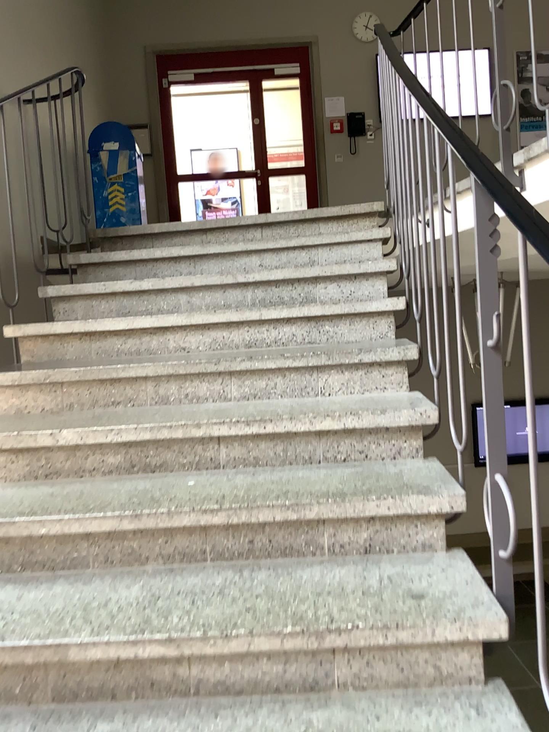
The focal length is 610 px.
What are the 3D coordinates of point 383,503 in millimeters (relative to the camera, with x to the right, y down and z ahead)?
(277, 366, 1535)

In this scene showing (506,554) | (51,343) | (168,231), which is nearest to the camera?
(506,554)

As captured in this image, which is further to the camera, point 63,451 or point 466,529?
point 63,451

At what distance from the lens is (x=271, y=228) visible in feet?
10.4

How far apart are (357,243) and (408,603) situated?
6.65 feet

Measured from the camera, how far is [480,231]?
1298 millimetres

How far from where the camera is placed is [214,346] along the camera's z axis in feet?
7.46

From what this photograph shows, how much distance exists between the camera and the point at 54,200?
10.3ft

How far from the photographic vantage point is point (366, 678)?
4.08 feet

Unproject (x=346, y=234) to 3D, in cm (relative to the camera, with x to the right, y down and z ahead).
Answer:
(37, -62, 307)

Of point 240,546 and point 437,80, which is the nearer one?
point 240,546

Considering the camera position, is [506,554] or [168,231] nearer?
[506,554]

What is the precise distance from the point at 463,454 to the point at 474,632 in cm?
48

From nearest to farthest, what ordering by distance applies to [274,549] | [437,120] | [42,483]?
1. [437,120]
2. [274,549]
3. [42,483]

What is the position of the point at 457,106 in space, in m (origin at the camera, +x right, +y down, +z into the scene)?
(0.79, -1.09, 2.63)

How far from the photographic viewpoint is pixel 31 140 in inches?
117

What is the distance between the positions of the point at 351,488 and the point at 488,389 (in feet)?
1.57

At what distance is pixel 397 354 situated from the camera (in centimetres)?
214

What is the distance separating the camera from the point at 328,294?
8.36 feet

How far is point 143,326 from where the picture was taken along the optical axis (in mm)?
2465

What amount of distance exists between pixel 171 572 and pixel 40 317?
199 cm

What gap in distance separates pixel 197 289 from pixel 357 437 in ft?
3.73

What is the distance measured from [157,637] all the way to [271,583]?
283 millimetres
